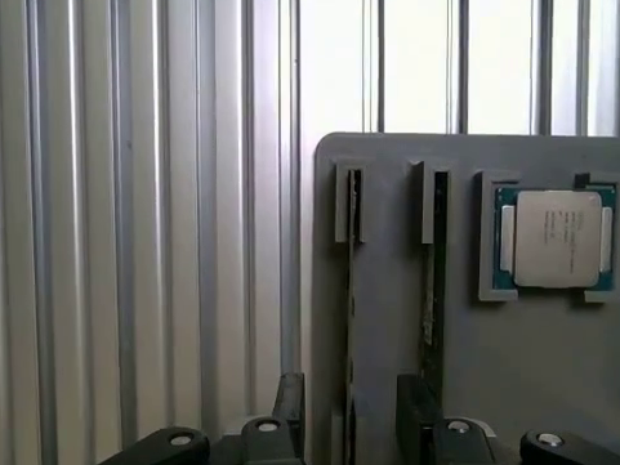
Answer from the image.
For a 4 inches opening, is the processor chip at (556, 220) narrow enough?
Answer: Yes
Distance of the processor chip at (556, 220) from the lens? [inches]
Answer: 8.7 inches.
